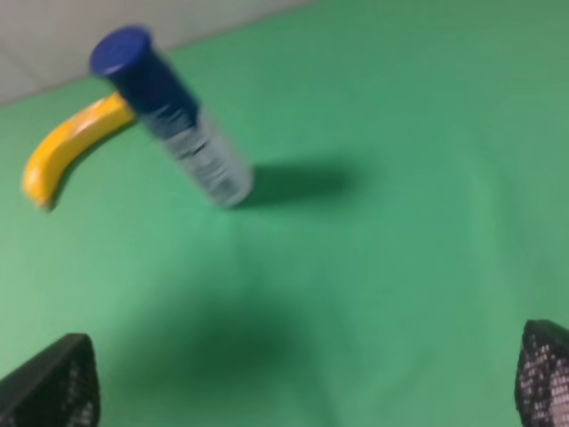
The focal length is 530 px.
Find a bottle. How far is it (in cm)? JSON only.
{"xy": [125, 58], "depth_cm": 34.1}
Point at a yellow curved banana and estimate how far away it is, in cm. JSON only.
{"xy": [108, 115], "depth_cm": 58.0}
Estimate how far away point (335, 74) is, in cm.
52.1
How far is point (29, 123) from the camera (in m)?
0.69
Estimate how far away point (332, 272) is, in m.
0.40
